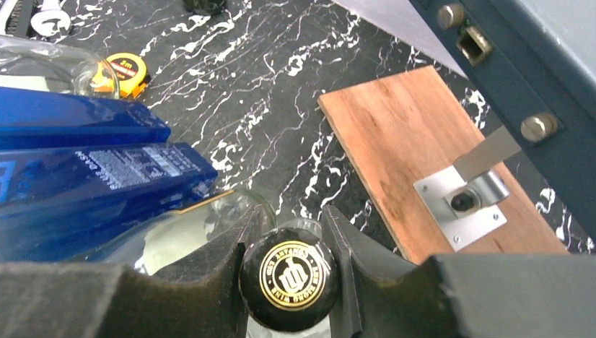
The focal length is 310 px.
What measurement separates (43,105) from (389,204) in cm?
37.0

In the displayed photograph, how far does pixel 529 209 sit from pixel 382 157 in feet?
0.741

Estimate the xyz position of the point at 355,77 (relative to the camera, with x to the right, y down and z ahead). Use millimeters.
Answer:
(92, -147, 503)

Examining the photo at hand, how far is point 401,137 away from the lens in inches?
17.82

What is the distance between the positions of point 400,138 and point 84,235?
389 millimetres

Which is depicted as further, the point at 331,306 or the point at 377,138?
the point at 377,138

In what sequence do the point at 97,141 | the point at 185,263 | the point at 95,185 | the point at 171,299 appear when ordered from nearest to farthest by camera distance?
the point at 171,299
the point at 185,263
the point at 95,185
the point at 97,141

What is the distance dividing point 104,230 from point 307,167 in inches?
9.64

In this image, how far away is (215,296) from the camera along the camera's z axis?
7.0cm

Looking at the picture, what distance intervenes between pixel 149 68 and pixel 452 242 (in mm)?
471

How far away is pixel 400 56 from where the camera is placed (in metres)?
0.543

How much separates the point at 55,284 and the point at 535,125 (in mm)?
164

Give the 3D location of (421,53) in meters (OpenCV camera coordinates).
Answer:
(0.220, -0.207, 0.558)

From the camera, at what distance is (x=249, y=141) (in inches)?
16.49

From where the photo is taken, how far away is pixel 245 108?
0.440 metres

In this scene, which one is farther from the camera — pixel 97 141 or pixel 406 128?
pixel 406 128

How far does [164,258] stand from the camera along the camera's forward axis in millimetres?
213

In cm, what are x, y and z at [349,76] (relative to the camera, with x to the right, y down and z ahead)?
(8.3, -14.9, 50.2)

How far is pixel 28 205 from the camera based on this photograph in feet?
0.561

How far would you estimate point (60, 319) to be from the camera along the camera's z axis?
0.030 m

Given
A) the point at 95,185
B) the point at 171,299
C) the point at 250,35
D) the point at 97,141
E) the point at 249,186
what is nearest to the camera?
the point at 171,299

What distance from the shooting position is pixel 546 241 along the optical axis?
16.62 inches

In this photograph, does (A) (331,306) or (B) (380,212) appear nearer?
(A) (331,306)
